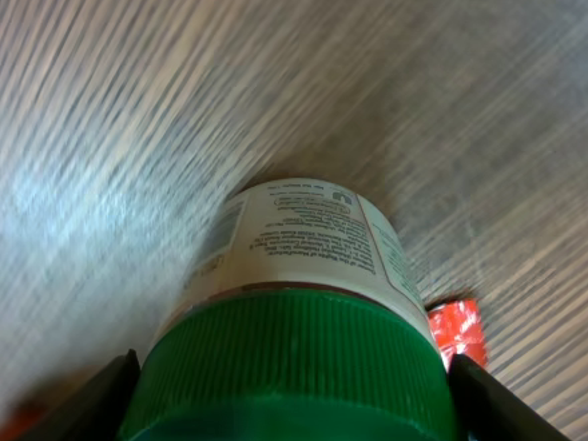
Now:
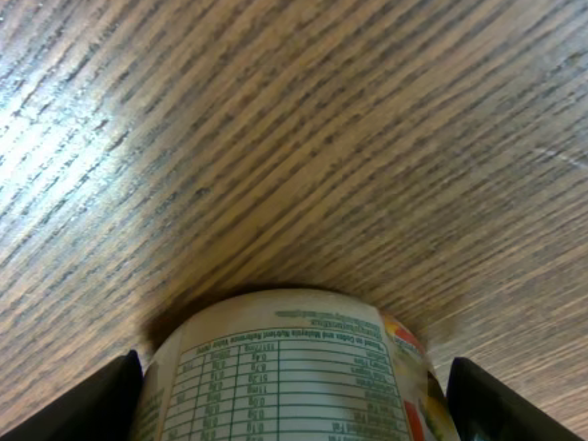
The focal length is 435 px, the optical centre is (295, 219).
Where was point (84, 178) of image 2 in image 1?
[78, 13]
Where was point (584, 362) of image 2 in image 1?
[497, 137]
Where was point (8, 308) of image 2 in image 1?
[43, 139]
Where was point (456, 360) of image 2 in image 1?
on the gripper
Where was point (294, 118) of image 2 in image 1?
out of view
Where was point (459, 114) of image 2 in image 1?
out of view
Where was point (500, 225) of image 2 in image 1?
[370, 0]
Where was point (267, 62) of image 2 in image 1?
out of view
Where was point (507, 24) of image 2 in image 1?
out of view
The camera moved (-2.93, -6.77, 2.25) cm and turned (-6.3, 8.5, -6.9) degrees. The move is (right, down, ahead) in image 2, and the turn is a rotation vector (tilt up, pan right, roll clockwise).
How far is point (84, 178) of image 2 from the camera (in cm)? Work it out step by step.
In image 1: (78, 13)
Lens distortion: small
Corrected for the turn = (78, 13) rotated by (6.3, -8.5, 6.9) degrees = (6, -106)
Disparity in y = -106 - 178 = -284 px
Pixels from centre = -106 - 219 = -325 px
Depth = (focal length * move down - pixels from centre * move ahead) / disparity = (435 * (-6.77) - (-325) * 2.25) / (-284) = (-2944.95 - (-731.25)) / (-284) = -2213.7 / (-284) = 7.8 cm
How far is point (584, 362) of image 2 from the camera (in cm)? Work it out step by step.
In image 1: (497, 137)
Lens distortion: small
Corrected for the turn = (497, 137) rotated by (6.3, -8.5, 6.9) degrees = (438, 113)
Disparity in y = 113 - 362 = -249 px
Pixels from centre = 113 - 219 = -106 px
Depth = (focal length * move down - pixels from centre * move ahead) / disparity = (435 * (-6.77) - (-106) * 2.25) / (-249) = (-2944.95 - (-238.5)) / (-249) = -2706.45 / (-249) = 10.9 cm
